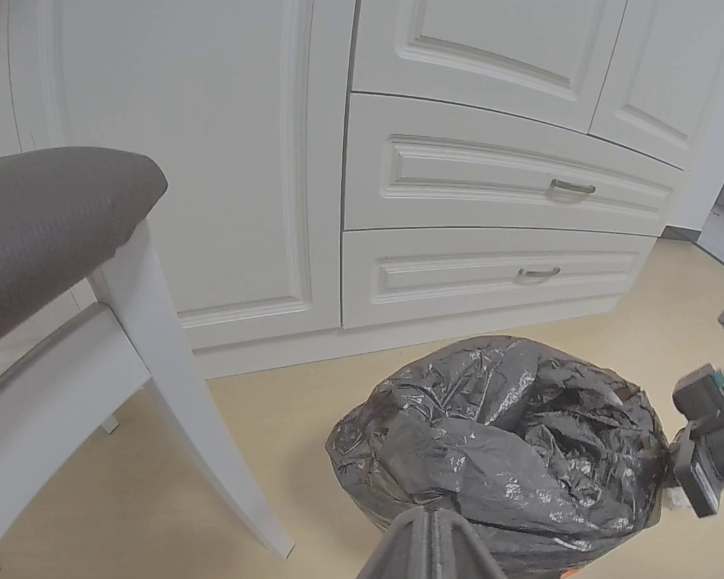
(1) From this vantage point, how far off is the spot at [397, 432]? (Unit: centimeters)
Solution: Around 23.6 cm.
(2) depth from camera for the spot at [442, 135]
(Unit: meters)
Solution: Maybe 0.428 m.
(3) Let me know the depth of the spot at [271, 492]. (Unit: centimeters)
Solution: Maybe 41.0 cm.
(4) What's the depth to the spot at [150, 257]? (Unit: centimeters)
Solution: Maybe 12.9 cm.
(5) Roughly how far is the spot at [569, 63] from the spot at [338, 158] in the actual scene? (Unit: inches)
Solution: Approximately 14.5 in.
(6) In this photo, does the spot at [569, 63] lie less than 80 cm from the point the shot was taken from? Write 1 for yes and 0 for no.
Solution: 1
